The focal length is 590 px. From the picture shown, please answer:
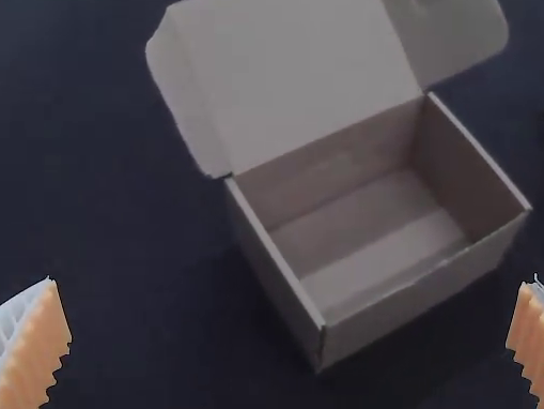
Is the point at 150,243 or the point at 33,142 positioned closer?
the point at 150,243

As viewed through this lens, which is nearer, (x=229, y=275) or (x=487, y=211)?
(x=487, y=211)

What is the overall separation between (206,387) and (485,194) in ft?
0.819

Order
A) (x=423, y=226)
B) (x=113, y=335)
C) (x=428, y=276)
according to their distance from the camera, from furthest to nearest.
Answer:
(x=423, y=226), (x=113, y=335), (x=428, y=276)

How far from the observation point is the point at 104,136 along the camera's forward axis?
53.8 centimetres

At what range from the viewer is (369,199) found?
0.489 m

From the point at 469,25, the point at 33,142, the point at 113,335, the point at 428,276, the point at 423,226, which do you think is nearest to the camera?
the point at 428,276

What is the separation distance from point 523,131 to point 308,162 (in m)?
0.243

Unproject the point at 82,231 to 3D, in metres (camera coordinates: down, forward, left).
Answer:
(0.023, 0.481, 0.162)

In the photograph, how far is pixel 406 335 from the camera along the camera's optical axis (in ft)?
1.392

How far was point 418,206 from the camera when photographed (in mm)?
484

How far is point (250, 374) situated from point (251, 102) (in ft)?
0.632

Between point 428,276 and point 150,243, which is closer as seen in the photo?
point 428,276

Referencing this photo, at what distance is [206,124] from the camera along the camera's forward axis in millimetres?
375

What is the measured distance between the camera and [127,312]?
0.440 metres

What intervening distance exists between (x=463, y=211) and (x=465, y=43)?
0.136m

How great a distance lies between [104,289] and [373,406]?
227 millimetres

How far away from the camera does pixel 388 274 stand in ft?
1.478

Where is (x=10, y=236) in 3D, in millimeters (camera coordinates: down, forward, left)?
(29, 480, 236)

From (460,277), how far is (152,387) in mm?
238

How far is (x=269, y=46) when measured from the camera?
1.327 feet

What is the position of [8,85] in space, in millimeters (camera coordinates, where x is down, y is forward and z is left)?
(-133, 587, 298)

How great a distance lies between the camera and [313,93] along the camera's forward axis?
1.360 feet
